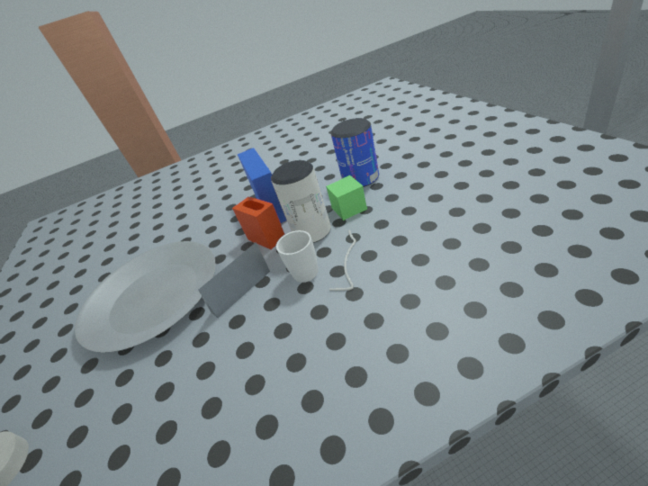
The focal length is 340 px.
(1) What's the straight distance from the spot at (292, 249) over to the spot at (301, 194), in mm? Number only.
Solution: 82
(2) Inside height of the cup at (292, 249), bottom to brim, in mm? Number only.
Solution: 59
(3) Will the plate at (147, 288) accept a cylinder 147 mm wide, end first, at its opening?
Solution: Yes
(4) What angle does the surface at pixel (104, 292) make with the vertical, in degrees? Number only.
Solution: 66
